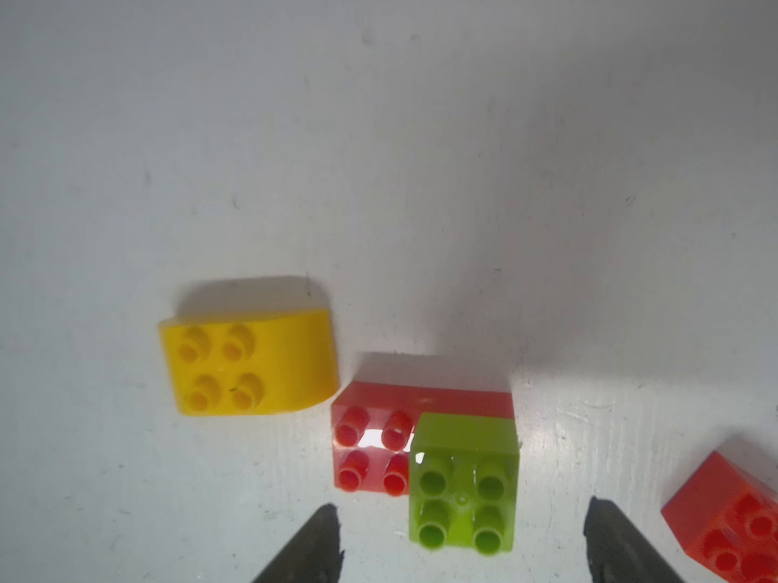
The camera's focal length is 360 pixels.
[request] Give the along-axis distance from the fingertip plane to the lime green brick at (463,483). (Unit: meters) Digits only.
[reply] 0.013
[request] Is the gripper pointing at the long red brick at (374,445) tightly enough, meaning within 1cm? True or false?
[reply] False
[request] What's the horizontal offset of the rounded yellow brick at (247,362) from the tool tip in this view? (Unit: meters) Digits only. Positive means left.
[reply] +0.069
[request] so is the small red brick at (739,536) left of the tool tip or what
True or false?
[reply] False
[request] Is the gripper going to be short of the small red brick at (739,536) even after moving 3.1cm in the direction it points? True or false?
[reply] False
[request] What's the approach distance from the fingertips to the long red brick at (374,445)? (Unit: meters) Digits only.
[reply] 0.032
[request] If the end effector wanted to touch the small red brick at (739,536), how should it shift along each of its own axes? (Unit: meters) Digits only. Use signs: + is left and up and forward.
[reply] [-0.101, -0.034, +0.018]
